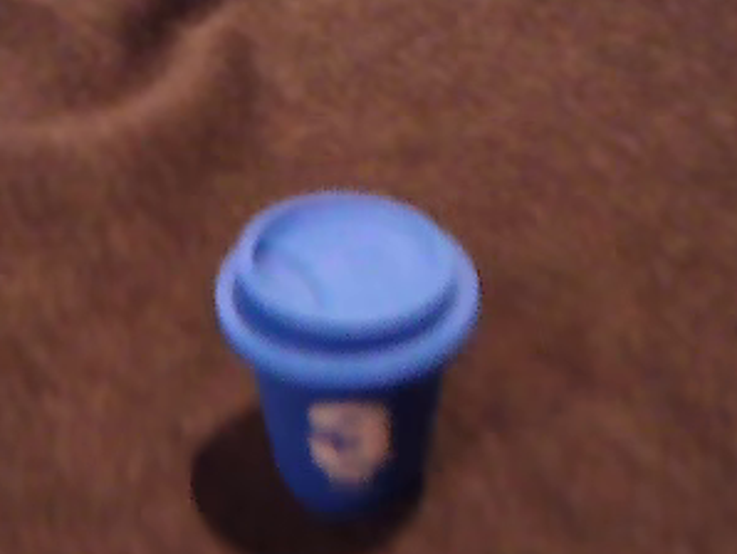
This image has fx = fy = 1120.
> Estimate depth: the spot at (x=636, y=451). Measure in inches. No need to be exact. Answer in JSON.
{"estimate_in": 7}
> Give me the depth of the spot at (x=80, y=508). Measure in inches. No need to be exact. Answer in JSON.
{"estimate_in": 7}
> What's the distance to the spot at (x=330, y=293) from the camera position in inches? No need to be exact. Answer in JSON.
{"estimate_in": 6}
